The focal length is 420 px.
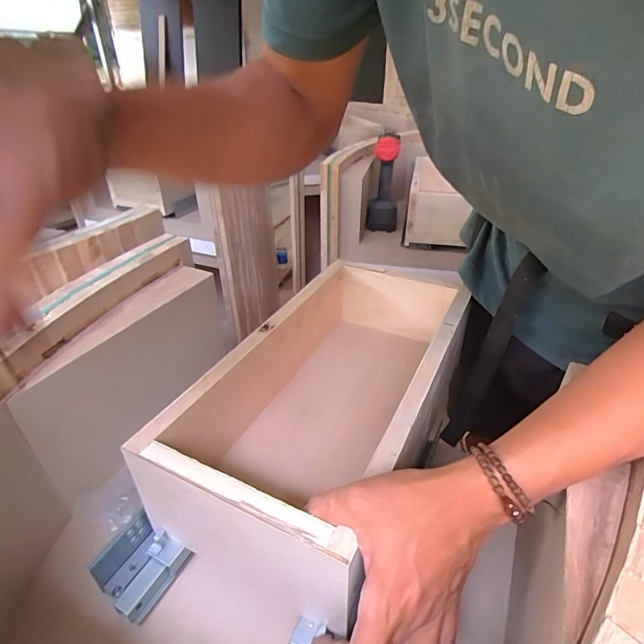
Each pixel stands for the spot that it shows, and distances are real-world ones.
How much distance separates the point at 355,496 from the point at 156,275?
15.26 inches

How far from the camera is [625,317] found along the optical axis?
0.351 metres

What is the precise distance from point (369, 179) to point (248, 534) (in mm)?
1022

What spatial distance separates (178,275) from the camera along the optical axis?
0.540 metres

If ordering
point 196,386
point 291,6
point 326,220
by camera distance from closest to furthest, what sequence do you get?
point 291,6
point 196,386
point 326,220

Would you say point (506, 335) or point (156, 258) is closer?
point (506, 335)

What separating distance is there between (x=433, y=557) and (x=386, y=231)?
99.1cm

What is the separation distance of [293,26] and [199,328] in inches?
14.51

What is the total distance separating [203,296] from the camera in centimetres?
53.5

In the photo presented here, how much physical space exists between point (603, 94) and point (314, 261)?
2045mm

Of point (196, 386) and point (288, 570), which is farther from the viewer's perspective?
point (196, 386)

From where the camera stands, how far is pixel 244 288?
1.346m

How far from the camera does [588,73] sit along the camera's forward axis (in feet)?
0.549

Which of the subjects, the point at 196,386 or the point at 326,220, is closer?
the point at 196,386

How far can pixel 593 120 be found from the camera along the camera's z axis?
0.181 metres

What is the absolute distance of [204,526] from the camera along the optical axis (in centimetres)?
32.8

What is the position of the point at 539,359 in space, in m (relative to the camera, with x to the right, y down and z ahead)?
(0.242, 0.042, 0.466)

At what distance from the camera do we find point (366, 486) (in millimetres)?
264

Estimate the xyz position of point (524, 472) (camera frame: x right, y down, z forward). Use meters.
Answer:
(0.119, 0.089, 0.245)

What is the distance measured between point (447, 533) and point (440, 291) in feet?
1.166

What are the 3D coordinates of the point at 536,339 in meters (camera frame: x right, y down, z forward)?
(0.232, 0.019, 0.453)

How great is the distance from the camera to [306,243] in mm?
2167

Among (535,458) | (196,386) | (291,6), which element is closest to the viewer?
(535,458)
